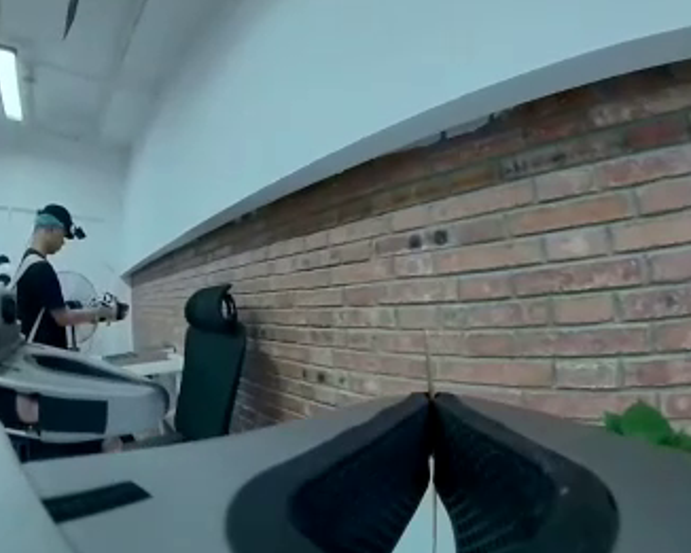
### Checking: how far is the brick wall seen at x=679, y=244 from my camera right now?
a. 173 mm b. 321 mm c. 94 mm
b. 321 mm

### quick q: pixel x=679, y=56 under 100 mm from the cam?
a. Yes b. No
b. No

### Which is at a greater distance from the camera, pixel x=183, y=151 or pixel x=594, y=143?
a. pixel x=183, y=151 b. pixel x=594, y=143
a. pixel x=183, y=151

